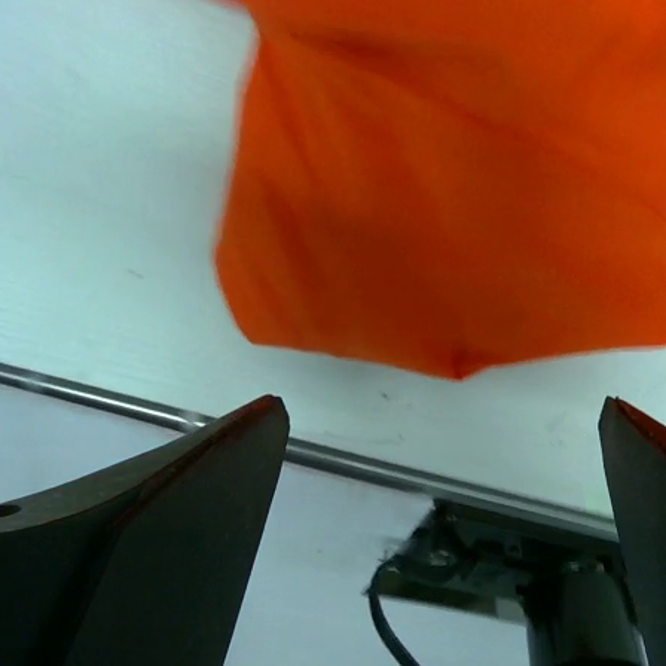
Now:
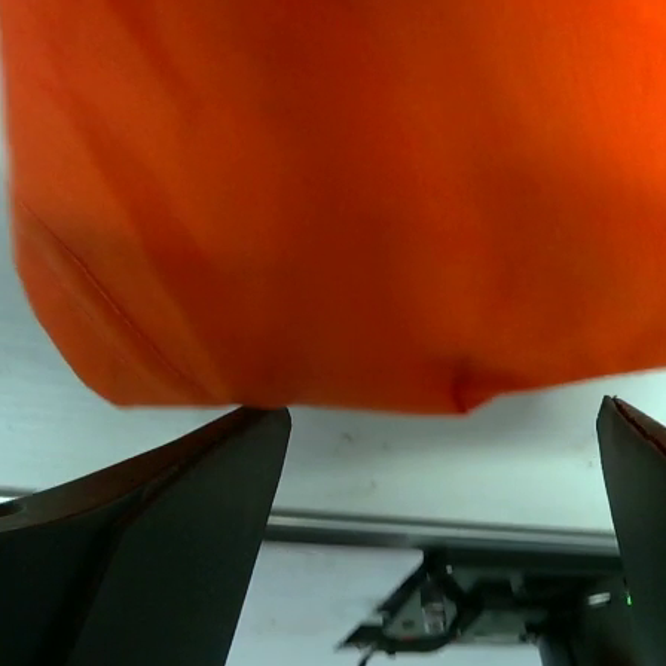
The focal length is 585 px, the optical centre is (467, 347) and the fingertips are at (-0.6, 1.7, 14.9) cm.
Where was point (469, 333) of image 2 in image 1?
[462, 320]
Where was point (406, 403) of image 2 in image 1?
[421, 366]
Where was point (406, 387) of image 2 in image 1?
[421, 354]
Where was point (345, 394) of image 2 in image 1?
[381, 354]
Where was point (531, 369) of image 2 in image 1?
[504, 349]
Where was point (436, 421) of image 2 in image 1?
[441, 382]
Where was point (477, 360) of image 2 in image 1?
[469, 342]
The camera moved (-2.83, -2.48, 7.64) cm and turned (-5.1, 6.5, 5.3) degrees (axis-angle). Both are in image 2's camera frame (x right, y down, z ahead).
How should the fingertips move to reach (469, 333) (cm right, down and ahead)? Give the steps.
In image 1: (462, 320)
Lens distortion: small
Corrected for the turn = (462, 320) rotated by (5.1, -6.5, -5.3) degrees = (390, 271)
Disparity in x = 390 - 469 = -79 px
Pixels from centre = 390 - 467 = -77 px
Depth = (focal length * move right - pixels from centre * move ahead) / disparity = (585 * (-2.83) - (-77) * 7.64) / (-79) = (-1655.55 - (-588.28)) / (-79) = -1067.27 / (-79) = 13.5 cm
Right of the camera = (x - centre x) * depth / focal length = (469 - 467) * 13.5 / 585 = 0.0 cm
Down from the camera = (y - centre y) * depth / focal length = (333 - 347) * 13.5 / 585 = -0.3 cm
Offset = (right, down, depth) - fingertips = (0.0, -0.3, 13.5) - (-0.6, 1.7, 14.9) = (0.6, -2.0, -1.4) cm
Between the fingers? no
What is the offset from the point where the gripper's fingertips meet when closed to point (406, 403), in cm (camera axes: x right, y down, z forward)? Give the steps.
In image 1: (421, 366)
Lens distortion: small
Corrected for the turn = (421, 366) rotated by (5.1, -6.5, -5.3) degrees = (353, 321)
Disparity in y = 321 - 403 = -82 px
Pixels from centre = 321 - 347 = -26 px
Depth = (focal length * move down - pixels from centre * move ahead) / disparity = (585 * (-2.48) - (-26) * 7.64) / (-82) = (-1450.8 - (-198.64)) / (-82) = -1252.16 / (-82) = 15.3 cm
Right of the camera = (x - centre x) * depth / focal length = (406 - 467) * 15.3 / 585 = -1.6 cm
Down from the camera = (y - centre y) * depth / focal length = (403 - 347) * 15.3 / 585 = 1.5 cm
Offset = (right, down, depth) - fingertips = (-1.6, 1.5, 15.3) - (-0.6, 1.7, 14.9) = (-1.0, -0.2, 0.4) cm
Between the fingers? yes
